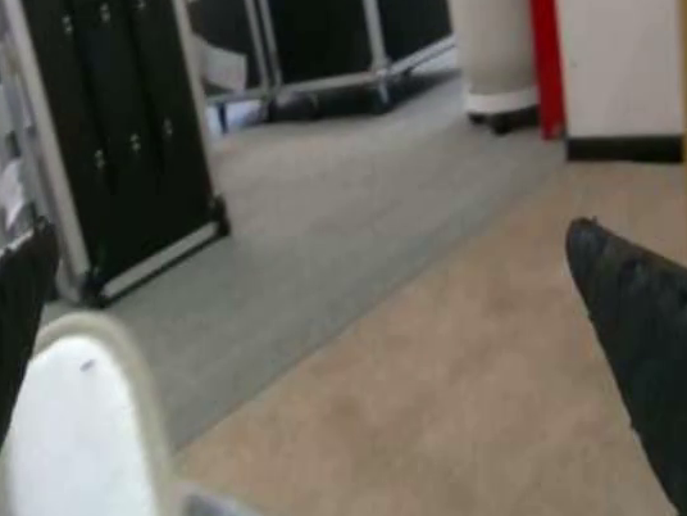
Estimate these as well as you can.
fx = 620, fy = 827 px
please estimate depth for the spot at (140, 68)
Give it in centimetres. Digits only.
157.3
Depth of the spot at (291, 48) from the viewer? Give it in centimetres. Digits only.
268.1
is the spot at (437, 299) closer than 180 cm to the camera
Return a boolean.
True
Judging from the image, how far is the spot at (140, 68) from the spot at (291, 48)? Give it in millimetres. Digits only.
1190
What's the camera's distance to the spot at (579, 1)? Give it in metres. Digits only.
1.555
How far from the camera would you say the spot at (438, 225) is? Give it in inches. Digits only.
61.5
